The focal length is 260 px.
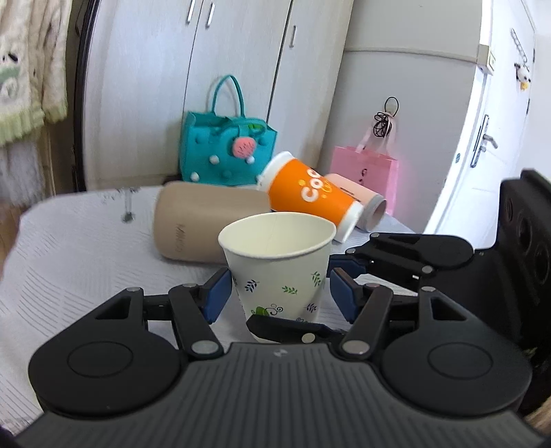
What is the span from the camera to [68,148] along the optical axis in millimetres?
771

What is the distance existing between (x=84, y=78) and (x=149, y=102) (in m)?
0.247

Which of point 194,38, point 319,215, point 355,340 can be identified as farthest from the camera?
point 194,38

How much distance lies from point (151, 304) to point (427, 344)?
9.8 cm

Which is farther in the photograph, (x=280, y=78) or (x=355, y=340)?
(x=280, y=78)

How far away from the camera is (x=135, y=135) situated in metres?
0.723

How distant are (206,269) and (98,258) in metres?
0.113

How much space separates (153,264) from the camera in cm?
22.2

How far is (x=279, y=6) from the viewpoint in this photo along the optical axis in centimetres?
75.1

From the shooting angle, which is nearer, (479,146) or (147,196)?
(147,196)

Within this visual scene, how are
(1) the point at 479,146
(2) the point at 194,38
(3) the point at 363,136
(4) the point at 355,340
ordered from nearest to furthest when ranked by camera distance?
(4) the point at 355,340 < (2) the point at 194,38 < (1) the point at 479,146 < (3) the point at 363,136

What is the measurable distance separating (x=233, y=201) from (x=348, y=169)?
869 millimetres

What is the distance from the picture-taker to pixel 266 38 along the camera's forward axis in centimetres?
80.1

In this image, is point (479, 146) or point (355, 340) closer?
point (355, 340)

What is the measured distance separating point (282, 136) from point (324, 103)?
0.269m

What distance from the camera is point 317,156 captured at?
1254mm

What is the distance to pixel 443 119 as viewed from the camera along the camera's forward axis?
703 mm

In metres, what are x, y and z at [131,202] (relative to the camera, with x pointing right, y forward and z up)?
(-0.198, 0.304, 0.013)

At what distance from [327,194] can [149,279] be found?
0.751 feet

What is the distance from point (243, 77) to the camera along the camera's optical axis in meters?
0.838

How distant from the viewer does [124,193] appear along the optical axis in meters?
0.320

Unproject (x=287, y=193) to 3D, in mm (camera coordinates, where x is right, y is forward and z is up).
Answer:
(11, 334, 24)

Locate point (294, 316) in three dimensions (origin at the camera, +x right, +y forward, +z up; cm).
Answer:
(0.9, 13.9, -6.0)
